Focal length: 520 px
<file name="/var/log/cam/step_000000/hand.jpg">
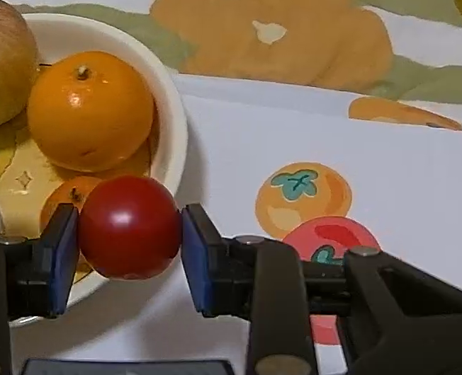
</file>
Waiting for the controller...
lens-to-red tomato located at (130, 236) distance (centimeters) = 13.1
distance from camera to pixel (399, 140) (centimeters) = 28.2
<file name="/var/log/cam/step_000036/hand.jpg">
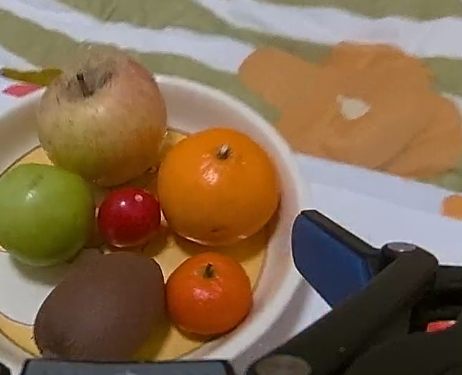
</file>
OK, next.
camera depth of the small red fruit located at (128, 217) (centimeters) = 25.3
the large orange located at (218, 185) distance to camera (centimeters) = 25.0
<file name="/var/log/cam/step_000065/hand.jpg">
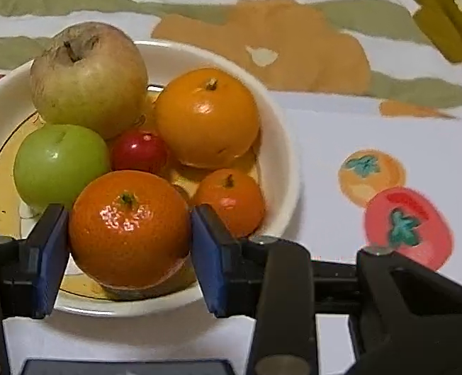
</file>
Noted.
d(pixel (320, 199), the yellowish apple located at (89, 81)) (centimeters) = 15.3
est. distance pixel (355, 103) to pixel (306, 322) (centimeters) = 34.8
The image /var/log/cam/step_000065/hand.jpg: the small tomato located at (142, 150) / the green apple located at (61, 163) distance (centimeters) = 4.7
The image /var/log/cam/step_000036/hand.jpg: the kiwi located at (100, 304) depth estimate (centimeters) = 21.4
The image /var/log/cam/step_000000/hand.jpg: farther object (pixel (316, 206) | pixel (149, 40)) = pixel (149, 40)
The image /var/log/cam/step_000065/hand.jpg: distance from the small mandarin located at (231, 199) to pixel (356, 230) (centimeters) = 8.5
